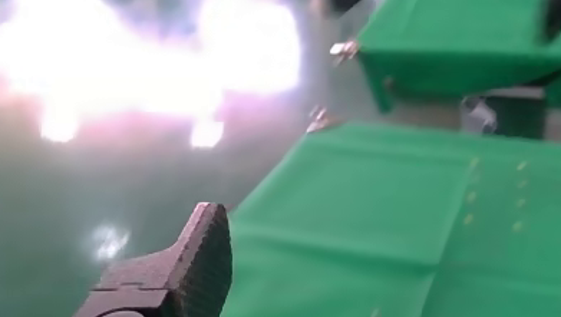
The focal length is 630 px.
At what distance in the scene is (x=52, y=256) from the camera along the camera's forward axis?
130.8 centimetres

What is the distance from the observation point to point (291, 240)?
2.870 ft

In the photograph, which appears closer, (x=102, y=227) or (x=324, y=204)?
(x=324, y=204)

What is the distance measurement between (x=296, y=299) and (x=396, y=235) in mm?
182

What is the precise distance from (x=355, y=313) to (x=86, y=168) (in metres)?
1.03

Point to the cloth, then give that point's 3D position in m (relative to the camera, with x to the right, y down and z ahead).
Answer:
(441, 283), at (0.207, 0.161, 0.779)

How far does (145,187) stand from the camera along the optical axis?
4.963ft

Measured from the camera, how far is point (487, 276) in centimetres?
78.5

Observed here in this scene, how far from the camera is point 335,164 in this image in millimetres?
1036

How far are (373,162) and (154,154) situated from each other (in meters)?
0.77

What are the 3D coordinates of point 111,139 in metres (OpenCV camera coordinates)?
(-0.430, -0.046, 1.730)

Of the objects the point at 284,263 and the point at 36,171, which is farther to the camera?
the point at 36,171

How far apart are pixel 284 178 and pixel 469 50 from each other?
521mm

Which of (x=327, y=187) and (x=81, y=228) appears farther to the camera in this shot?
(x=81, y=228)

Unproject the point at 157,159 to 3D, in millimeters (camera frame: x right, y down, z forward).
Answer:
(-297, 6, 1626)

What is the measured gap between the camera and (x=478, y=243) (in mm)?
843

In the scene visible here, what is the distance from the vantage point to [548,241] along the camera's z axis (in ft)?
2.73

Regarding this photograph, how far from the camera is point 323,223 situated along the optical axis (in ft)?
2.97
